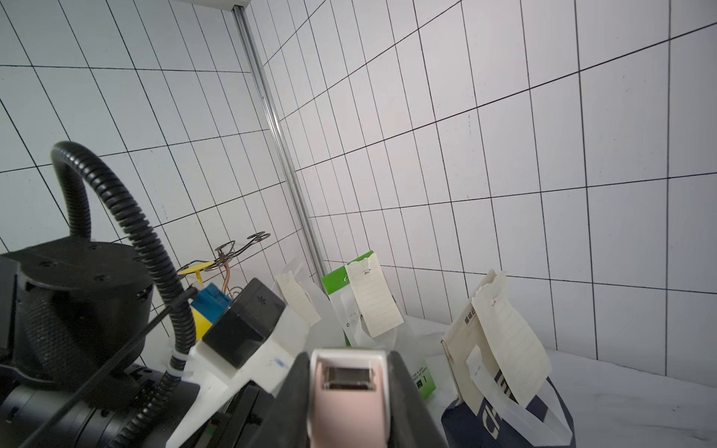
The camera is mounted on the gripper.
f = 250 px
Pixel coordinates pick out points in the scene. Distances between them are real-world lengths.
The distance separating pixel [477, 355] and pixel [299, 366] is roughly 26.7cm.
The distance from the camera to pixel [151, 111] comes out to 62.2cm.
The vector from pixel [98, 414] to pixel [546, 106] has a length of 58.8cm.
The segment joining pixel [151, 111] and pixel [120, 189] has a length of 68.0cm.
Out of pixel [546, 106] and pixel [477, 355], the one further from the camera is pixel [546, 106].
